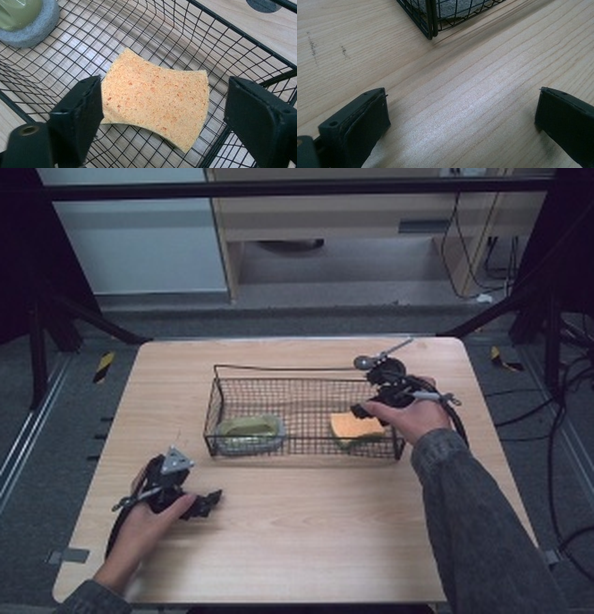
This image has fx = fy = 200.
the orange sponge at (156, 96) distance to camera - 18.1 centimetres
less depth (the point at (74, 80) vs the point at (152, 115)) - the point at (152, 115)
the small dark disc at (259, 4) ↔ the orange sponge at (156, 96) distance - 18.1 centimetres
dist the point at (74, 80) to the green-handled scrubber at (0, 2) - 10.5 centimetres
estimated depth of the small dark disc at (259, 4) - 23.8 centimetres
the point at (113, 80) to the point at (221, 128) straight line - 11.9 centimetres
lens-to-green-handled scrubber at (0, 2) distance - 18.8 centimetres
